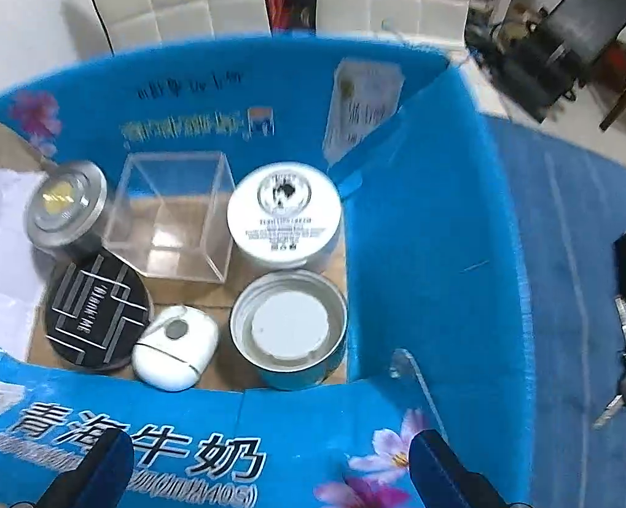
How far away from the viewer does point <571, 181> sit? -> 29.7 cm.
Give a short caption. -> Small containers gathered inside an open blue box.
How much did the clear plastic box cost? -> Can't tell from the photo.
How far apart are point <22, 310> and the point near <580, 257> in real space, point to point? -> 45.0 cm.
For this image, determine the depth of the blue carton near <427, 232>. -> 19.1 cm.
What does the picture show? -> A blue box with Chinese writing and pink flowers holds several round containers, a clear plastic box and a small white object, with dark gripper tips at the bottom edge.
How far is the blue carton near <427, 232> from point <283, 85>? -> 11.9 cm.
